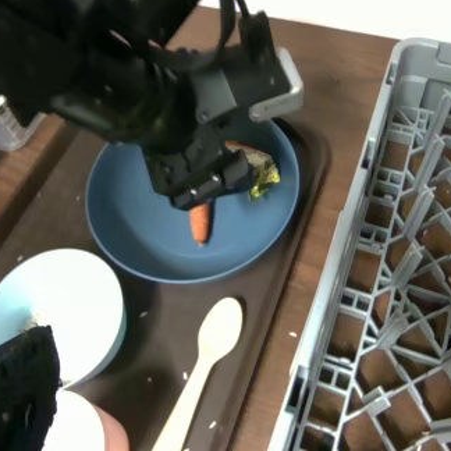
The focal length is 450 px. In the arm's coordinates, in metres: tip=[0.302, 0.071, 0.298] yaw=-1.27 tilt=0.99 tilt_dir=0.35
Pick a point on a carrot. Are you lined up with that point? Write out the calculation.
Carrot: pixel (201, 223)
Where the gripper would land if lowered straight down: (294, 447)
Error right in the image ~ -0.083 m
Error up in the image ~ 0.187 m
Image right, in the arm's axes = (cos(yaw), sin(yaw)) = (cos(-1.27), sin(-1.27)) = (0.296, -0.955)
Image up, in the arm's axes = (-sin(yaw), cos(yaw)) = (0.955, 0.296)
Move = error right * image right + error up * image up = -0.083 * (0.296, -0.955) + 0.187 * (0.955, 0.296) = (0.154, 0.135) m
Target = tip + move = (0.302, 0.071) + (0.154, 0.135) = (0.456, 0.206) m
Distance to move = sqrt(0.154**2 + 0.135**2) = 0.205 m
Lined up (within 0.02 m)? 0.205 >= 0.02, so no
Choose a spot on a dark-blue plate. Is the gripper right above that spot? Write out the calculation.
Dark-blue plate: pixel (138, 227)
Where the gripper would land if lowered straight down: (294, 447)
Error right in the image ~ -0.150 m
Error up in the image ~ 0.192 m
Image right, in the arm's axes = (cos(yaw), sin(yaw)) = (cos(-1.27), sin(-1.27)) = (0.296, -0.955)
Image up, in the arm's axes = (-sin(yaw), cos(yaw)) = (0.955, 0.296)
Move = error right * image right + error up * image up = -0.150 * (0.296, -0.955) + 0.192 * (0.955, 0.296) = (0.139, 0.200) m
Target = tip + move = (0.302, 0.071) + (0.139, 0.200) = (0.441, 0.271) m
Distance to move = sqrt(0.139**2 + 0.200**2) = 0.244 m
Lined up (within 0.02 m)? 0.244 >= 0.02, so no
